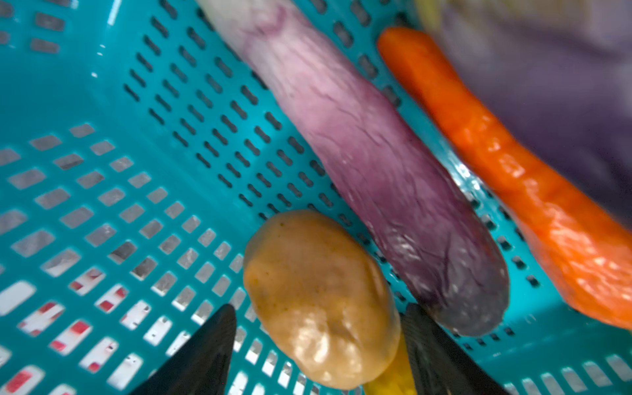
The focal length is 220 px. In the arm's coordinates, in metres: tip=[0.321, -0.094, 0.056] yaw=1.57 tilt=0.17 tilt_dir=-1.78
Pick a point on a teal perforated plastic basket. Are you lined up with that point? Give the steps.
Teal perforated plastic basket: pixel (154, 154)
Spot straight below the gripper: (316, 316)
Gap right in the picture ≈ -0.095 m
Gap up in the picture ≈ 0.051 m
Picture right, in the arm's axes = (cos(yaw), sin(yaw)) = (cos(1.57), sin(1.57)) = (0.001, 1.000)
Picture up, in the arm's axes = (-sin(yaw), cos(yaw)) = (-1.000, 0.001)
Move = gap right * picture right + gap up * picture up = -0.095 * (0.001, 1.000) + 0.051 * (-1.000, 0.001) = (-0.051, -0.095) m
Target = tip + move = (0.321, -0.094) + (-0.051, -0.095) = (0.270, -0.189) m
Length of the move = sqrt((-0.051)^2 + (-0.095)^2) = 0.108 m
Lined up (within 0.02 m)? 0.108 >= 0.02, so no
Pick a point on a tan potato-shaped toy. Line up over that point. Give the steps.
Tan potato-shaped toy: pixel (314, 283)
Spot straight below the gripper: (316, 316)
Gap right in the picture ≈ -0.001 m
Gap up in the picture ≈ 0.018 m
Picture right, in the arm's axes = (cos(yaw), sin(yaw)) = (cos(1.57), sin(1.57)) = (0.001, 1.000)
Picture up, in the arm's axes = (-sin(yaw), cos(yaw)) = (-1.000, 0.001)
Move = gap right * picture right + gap up * picture up = -0.001 * (0.001, 1.000) + 0.018 * (-1.000, 0.001) = (-0.018, -0.001) m
Target = tip + move = (0.321, -0.094) + (-0.018, -0.001) = (0.303, -0.095) m
Length of the move = sqrt((-0.018)^2 + (-0.001)^2) = 0.018 m
Already lined up (within 0.02 m)? 0.018 < 0.02, so yes
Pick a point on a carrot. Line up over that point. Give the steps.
Carrot: pixel (580, 243)
Spot straight below the gripper: (316, 316)
Gap right in the picture ≈ 0.085 m
Gap up in the picture ≈ 0.041 m
Picture right, in the arm's axes = (cos(yaw), sin(yaw)) = (cos(1.57), sin(1.57)) = (0.001, 1.000)
Picture up, in the arm's axes = (-sin(yaw), cos(yaw)) = (-1.000, 0.001)
Move = gap right * picture right + gap up * picture up = 0.085 * (0.001, 1.000) + 0.041 * (-1.000, 0.001) = (-0.041, 0.085) m
Target = tip + move = (0.321, -0.094) + (-0.041, 0.085) = (0.280, -0.009) m
Length of the move = sqrt((-0.041)^2 + 0.085^2) = 0.094 m
Already lined up (within 0.02 m)? 0.094 >= 0.02, so no
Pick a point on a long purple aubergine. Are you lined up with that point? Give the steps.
Long purple aubergine: pixel (439, 276)
Spot straight below the gripper: (316, 316)
Gap right in the picture ≈ 0.043 m
Gap up in the picture ≈ 0.028 m
Picture right, in the arm's axes = (cos(yaw), sin(yaw)) = (cos(1.57), sin(1.57)) = (0.001, 1.000)
Picture up, in the arm's axes = (-sin(yaw), cos(yaw)) = (-1.000, 0.001)
Move = gap right * picture right + gap up * picture up = 0.043 * (0.001, 1.000) + 0.028 * (-1.000, 0.001) = (-0.028, 0.043) m
Target = tip + move = (0.321, -0.094) + (-0.028, 0.043) = (0.293, -0.051) m
Length of the move = sqrt((-0.028)^2 + 0.043^2) = 0.051 m
Lined up (within 0.02 m)? 0.051 >= 0.02, so no
